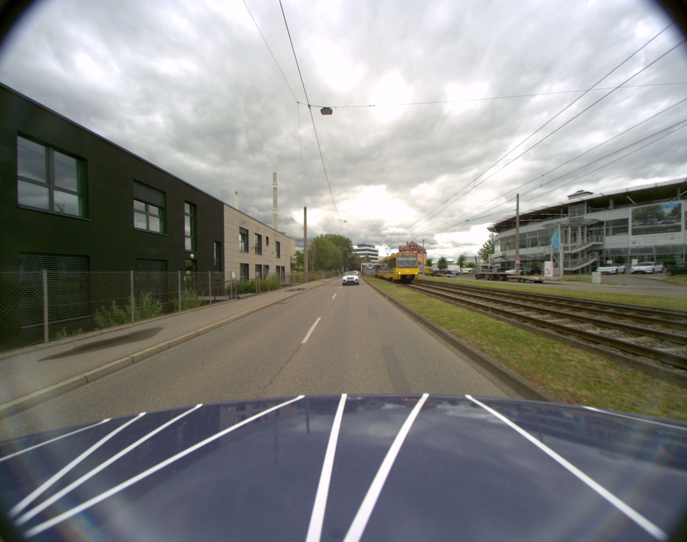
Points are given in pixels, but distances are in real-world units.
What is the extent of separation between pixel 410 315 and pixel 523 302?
23.3 feet

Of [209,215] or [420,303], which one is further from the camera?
[209,215]

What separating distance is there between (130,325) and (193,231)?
10783mm

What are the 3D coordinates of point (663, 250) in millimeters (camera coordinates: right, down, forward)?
(43192, -3178, 32682)

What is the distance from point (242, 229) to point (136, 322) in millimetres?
16559

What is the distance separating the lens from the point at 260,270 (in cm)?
2793

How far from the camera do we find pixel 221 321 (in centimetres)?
836

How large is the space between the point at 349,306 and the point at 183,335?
267 inches

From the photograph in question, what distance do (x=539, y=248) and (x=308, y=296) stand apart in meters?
49.2

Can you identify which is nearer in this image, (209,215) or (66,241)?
(66,241)

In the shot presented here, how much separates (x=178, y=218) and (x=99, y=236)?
16.0 feet

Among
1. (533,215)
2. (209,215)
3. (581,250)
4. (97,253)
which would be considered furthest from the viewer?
(533,215)

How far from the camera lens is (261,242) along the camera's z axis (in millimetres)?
27956

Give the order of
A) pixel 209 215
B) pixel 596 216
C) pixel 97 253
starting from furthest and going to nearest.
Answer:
pixel 596 216 > pixel 209 215 > pixel 97 253

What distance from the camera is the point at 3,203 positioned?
722 cm

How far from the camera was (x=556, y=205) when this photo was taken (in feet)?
139

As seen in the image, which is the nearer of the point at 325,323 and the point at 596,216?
the point at 325,323

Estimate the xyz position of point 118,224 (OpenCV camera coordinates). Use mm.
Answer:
(-10153, -2206, 10820)

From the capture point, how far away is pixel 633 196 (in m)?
38.0

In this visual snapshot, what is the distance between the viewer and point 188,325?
7755 millimetres

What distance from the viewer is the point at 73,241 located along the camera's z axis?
9091 mm

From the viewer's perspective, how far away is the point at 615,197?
37952 millimetres

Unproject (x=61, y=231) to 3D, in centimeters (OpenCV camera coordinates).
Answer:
(-1021, -154, 871)
